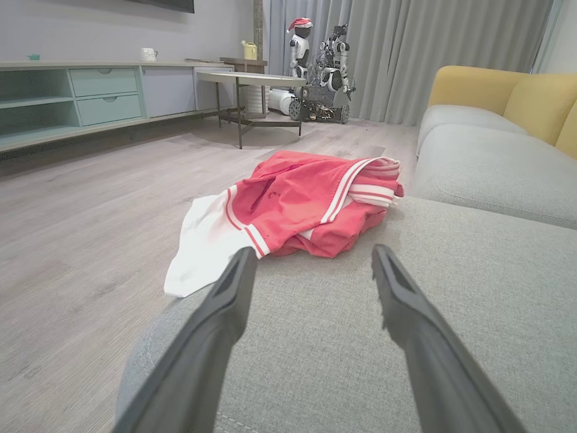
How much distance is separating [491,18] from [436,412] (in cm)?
407.3

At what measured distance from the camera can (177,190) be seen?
144.5 cm

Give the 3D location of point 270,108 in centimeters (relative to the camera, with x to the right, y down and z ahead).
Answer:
(-21.9, -132.4, 369.5)

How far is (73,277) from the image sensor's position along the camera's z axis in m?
0.867

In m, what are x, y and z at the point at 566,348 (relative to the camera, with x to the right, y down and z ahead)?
(0.240, 0.114, 0.222)

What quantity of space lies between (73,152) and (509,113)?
3.101m

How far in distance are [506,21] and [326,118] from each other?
6.821 feet

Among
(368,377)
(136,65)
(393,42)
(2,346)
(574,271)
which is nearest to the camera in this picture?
(368,377)

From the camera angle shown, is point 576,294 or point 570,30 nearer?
point 576,294

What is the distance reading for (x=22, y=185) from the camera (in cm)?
143.8

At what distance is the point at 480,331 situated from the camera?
0.243 metres

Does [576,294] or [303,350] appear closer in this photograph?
[303,350]

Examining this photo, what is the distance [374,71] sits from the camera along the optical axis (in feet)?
11.562

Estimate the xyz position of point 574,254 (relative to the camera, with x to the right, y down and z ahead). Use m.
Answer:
(0.375, 0.049, 0.345)

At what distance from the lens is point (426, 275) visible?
0.309 meters

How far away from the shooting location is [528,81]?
196.5 centimetres

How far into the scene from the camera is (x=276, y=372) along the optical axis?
227 millimetres

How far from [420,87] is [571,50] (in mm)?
1529

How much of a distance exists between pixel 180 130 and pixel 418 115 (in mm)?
2709

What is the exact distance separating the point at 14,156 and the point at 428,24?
3.834m

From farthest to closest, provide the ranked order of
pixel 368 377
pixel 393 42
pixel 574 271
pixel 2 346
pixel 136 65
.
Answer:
pixel 393 42 → pixel 136 65 → pixel 2 346 → pixel 574 271 → pixel 368 377

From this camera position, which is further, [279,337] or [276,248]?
[276,248]

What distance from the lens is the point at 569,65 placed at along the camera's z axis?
1990mm
